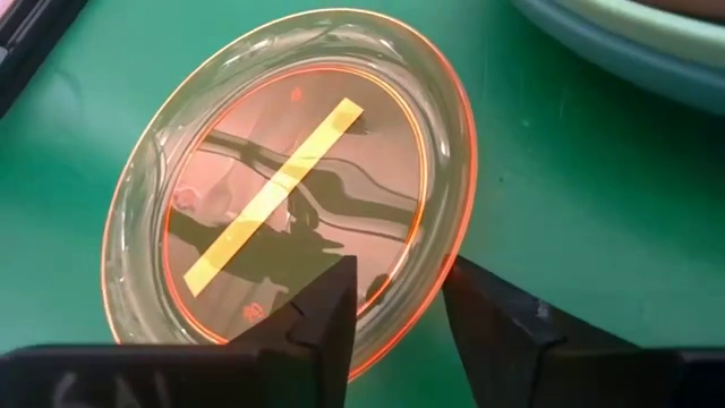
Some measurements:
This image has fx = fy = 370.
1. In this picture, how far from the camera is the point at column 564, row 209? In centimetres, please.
10 cm
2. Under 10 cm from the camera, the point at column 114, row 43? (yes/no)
no
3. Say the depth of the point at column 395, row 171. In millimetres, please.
131 mm
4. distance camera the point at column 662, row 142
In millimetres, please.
102 mm
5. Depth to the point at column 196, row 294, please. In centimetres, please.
14 cm
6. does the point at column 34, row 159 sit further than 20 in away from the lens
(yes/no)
no
